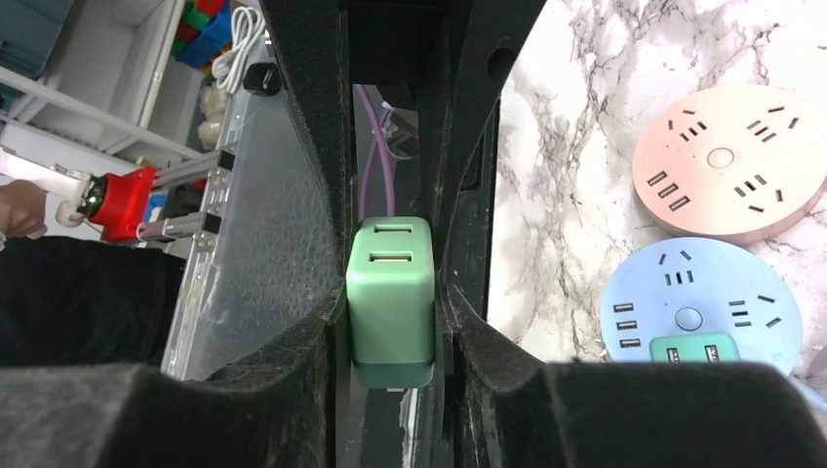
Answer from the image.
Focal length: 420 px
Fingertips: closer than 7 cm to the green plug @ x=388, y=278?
yes
